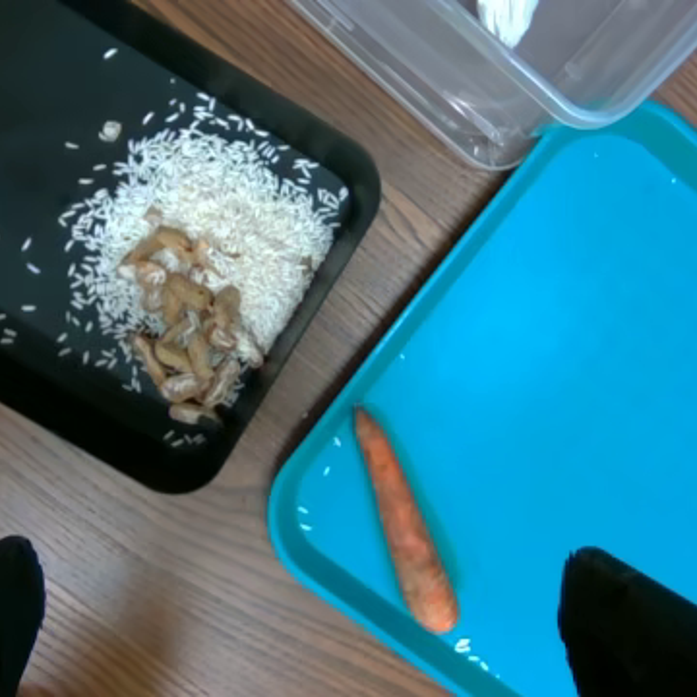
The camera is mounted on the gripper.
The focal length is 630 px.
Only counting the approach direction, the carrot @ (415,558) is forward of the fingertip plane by 6.7 in.
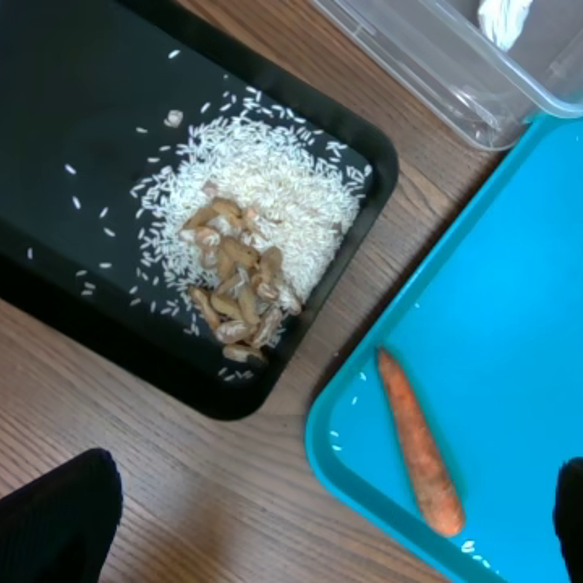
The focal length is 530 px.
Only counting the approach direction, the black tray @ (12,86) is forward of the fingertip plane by 10.3 in.
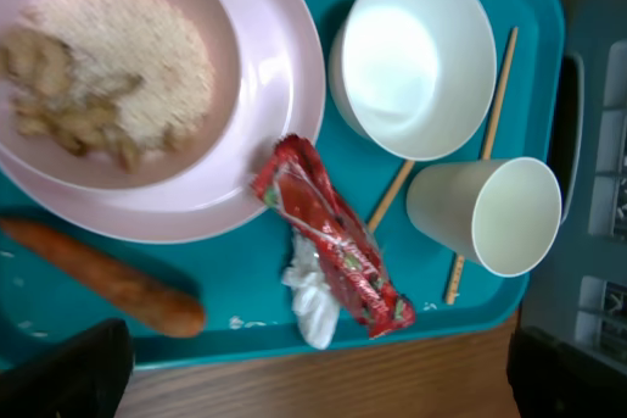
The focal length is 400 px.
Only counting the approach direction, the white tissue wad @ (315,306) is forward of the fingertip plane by 5.3 in.
